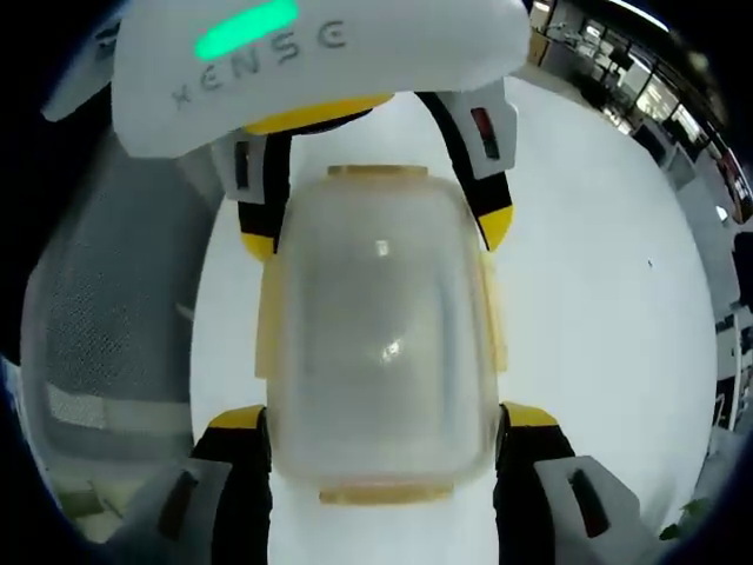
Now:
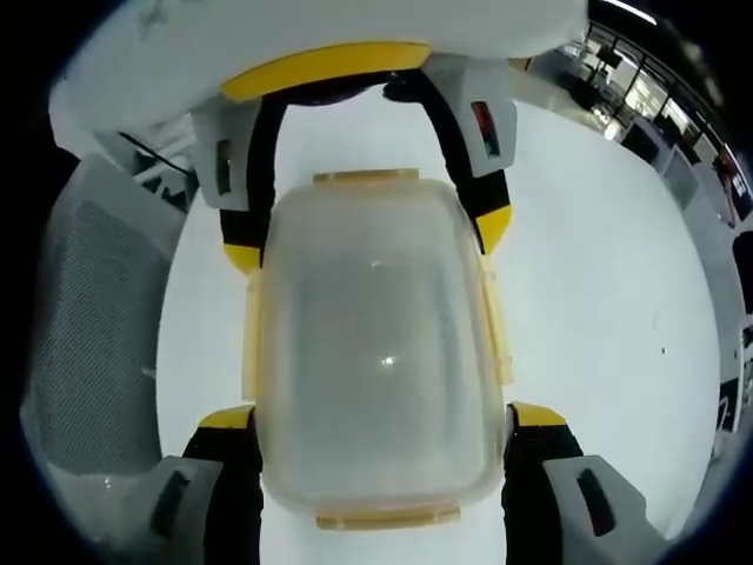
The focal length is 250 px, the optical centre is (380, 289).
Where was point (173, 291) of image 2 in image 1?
hidden
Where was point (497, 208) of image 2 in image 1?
on the gripper
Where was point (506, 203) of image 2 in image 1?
on the gripper
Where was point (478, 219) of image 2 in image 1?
on the gripper
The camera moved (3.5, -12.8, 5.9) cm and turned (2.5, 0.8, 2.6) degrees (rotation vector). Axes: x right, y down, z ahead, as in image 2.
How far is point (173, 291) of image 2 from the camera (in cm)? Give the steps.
Match in image 1: hidden, so can't triangulate
Estimated depth: about 18.4 cm
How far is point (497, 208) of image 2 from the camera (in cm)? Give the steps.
Match in image 1: it moves with the camera, so can't triangulate
Estimated depth: about 9.2 cm
